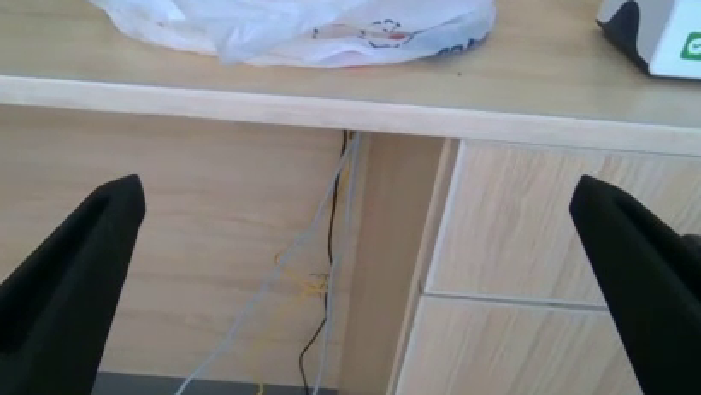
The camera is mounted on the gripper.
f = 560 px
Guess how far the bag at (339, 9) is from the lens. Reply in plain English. Close to 30.3 cm.
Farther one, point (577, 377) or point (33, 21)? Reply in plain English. Looks like point (577, 377).
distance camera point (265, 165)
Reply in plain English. The depth is 86.7 cm.
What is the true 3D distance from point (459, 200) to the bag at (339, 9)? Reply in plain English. My estimate is 14.7 cm.
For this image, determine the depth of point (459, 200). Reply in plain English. Close to 37.3 cm.
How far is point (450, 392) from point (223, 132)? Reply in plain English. My estimate is 53.4 cm.
